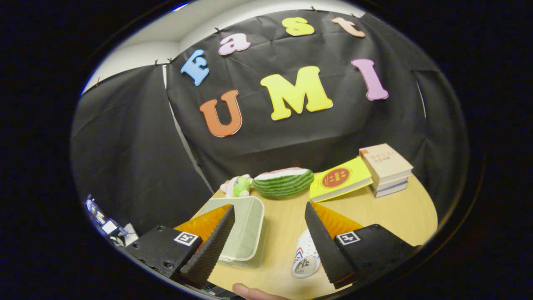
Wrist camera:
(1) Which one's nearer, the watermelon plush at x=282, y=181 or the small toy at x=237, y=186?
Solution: the watermelon plush
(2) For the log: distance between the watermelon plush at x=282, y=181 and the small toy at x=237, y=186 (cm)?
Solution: 24.6 cm
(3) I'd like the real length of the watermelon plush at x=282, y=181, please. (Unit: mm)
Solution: 286 mm
